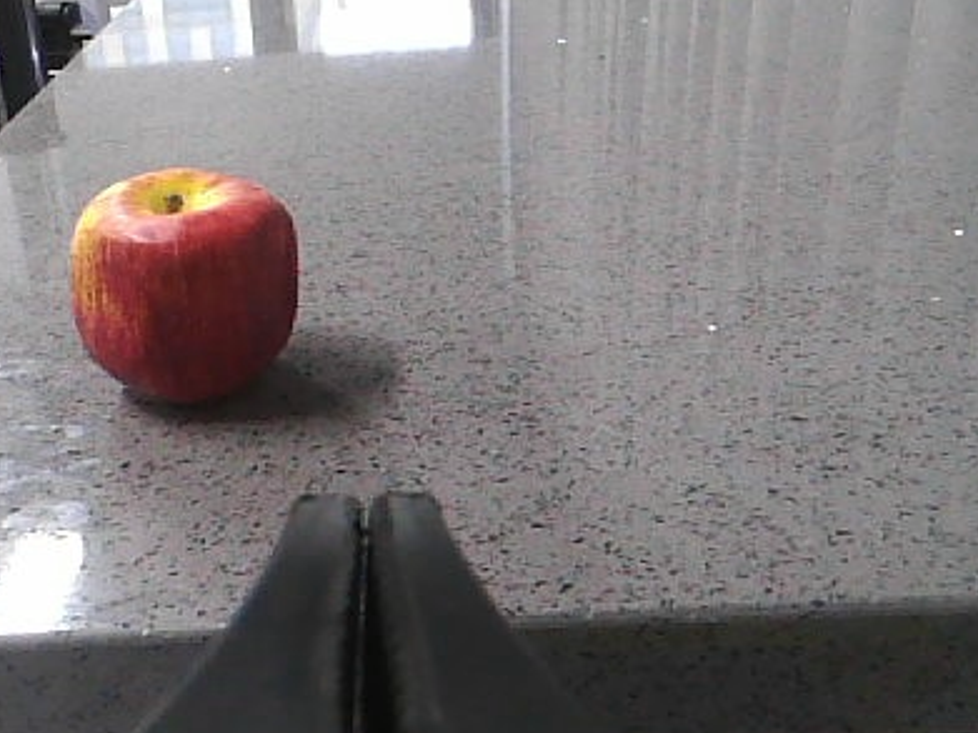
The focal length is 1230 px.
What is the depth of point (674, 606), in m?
0.283
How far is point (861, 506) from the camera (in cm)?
31.6
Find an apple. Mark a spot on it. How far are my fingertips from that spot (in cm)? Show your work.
Where the fingertips would meet: at (371, 569), depth ≈ 12.0 cm
Apple: at (186, 281), depth ≈ 35.7 cm
Ahead = object depth - fingertip depth = 35.7 - 12.0 = 23.7 cm
Right of the fingertips ≈ -5.4 cm
Down from the fingertips ≈ -2.4 cm
Total distance = √(ahead² + right² + down²) = √(23.7² + (-5.4)² + (-2.4)²) = 24.4 cm
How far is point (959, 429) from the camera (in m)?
0.347
